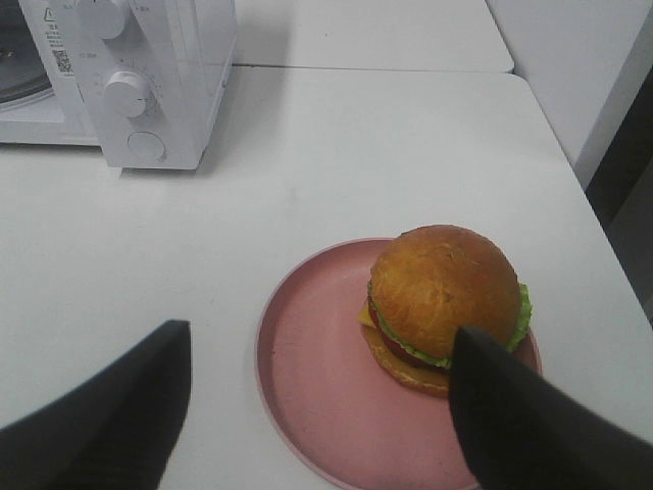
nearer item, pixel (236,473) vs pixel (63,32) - Pixel (236,473)
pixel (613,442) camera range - 0.074 metres
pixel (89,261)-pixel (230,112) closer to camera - Pixel (89,261)
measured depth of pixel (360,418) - 0.353 metres
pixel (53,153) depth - 0.559 metres
